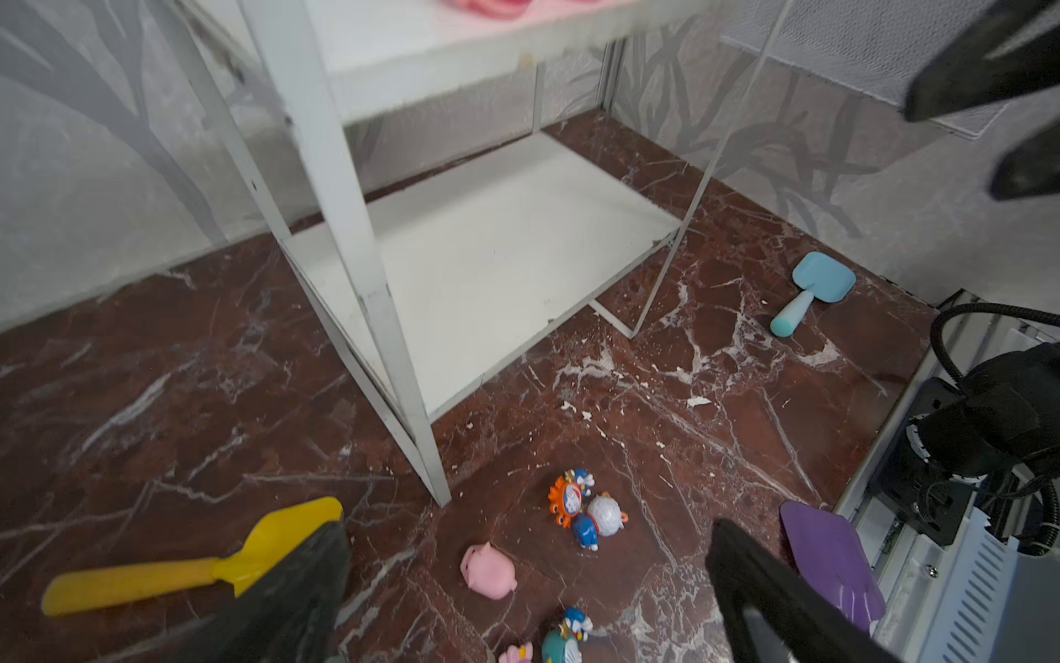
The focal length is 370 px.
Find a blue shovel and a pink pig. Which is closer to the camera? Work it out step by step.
Blue shovel: at (822, 277), depth: about 54.3 cm
Pink pig: at (487, 569), depth: about 30.1 cm
Depths: 30.1 < 54.3
Answer: pink pig
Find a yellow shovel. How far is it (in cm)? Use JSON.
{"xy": [152, 578], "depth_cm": 28.8}
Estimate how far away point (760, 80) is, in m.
0.65
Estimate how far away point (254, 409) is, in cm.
39.0
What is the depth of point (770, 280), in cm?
55.1
